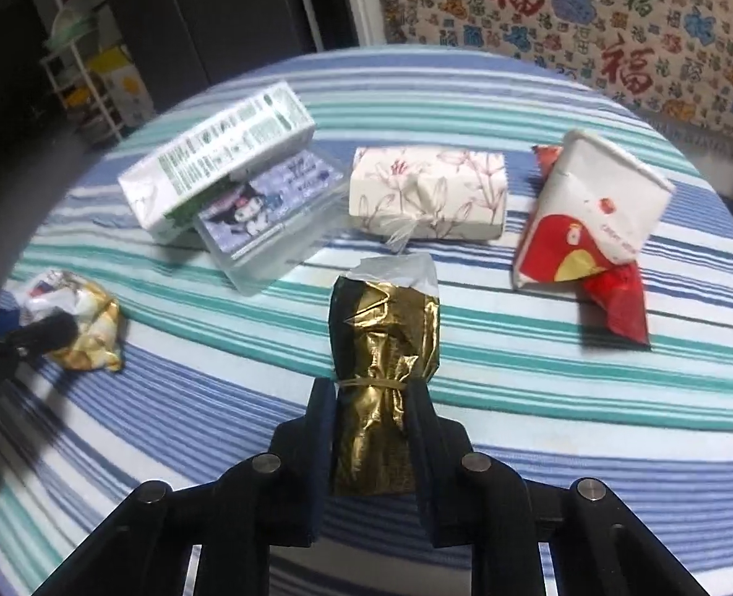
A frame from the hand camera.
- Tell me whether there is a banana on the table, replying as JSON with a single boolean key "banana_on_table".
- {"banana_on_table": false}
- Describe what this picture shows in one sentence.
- A robot gripper's black jaws are around a gold foil packet on a striped tablecloth, with several small boxes and wrapped packages nearby.
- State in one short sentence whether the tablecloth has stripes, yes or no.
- Yes, the tablecloth has stripes.
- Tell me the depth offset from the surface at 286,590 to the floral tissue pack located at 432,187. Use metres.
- By about 0.065 m.
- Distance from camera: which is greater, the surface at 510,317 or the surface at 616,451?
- The farther one is the surface at 510,317.
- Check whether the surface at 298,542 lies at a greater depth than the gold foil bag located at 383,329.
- No
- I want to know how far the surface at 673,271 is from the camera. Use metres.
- Approximately 0.170 m.
